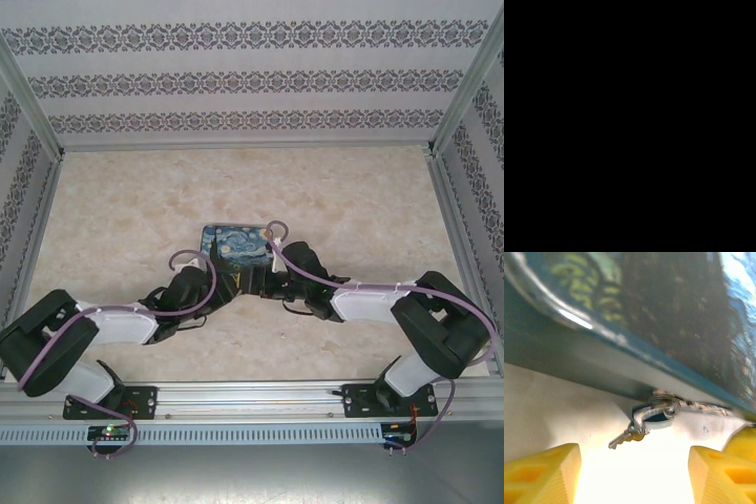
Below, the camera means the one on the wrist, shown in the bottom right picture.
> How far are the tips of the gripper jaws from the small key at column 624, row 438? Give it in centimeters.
approximately 3.9 cm
